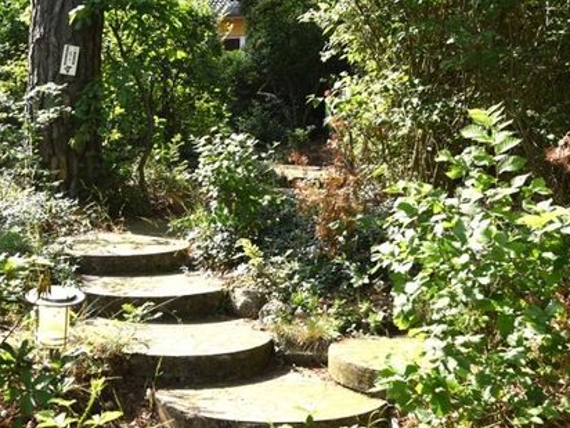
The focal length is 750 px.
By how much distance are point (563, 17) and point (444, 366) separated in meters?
2.79

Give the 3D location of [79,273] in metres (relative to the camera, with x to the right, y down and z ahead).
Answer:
(-1.27, 0.37, 4.51)

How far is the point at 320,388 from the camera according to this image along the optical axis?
11.9ft

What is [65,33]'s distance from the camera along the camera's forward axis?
19.0ft

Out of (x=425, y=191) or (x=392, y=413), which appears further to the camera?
(x=392, y=413)

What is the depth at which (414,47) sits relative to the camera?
5040 millimetres

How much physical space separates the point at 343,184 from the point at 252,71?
952 cm

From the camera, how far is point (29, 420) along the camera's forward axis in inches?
111

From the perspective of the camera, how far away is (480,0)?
4.25 metres

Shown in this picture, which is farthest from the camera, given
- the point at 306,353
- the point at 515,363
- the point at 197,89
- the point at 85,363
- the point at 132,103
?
the point at 197,89

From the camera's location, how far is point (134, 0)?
5.66m

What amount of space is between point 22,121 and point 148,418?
329cm

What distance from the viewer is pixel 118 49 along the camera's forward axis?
6.25 m

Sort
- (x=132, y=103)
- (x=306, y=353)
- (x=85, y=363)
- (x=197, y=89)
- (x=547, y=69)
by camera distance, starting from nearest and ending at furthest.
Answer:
(x=85, y=363) < (x=306, y=353) < (x=547, y=69) < (x=132, y=103) < (x=197, y=89)

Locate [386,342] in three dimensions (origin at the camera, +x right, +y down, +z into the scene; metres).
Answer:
(0.49, 0.66, 3.96)

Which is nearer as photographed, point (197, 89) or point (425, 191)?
point (425, 191)

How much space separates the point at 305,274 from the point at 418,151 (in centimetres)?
116

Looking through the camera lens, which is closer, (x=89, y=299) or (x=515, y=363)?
(x=515, y=363)

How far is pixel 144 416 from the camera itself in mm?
3356

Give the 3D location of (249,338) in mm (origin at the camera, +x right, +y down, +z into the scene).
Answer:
(-193, 650, 3930)

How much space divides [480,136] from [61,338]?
178 centimetres

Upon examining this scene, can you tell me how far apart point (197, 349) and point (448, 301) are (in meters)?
1.51

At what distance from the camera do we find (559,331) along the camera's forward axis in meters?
2.70
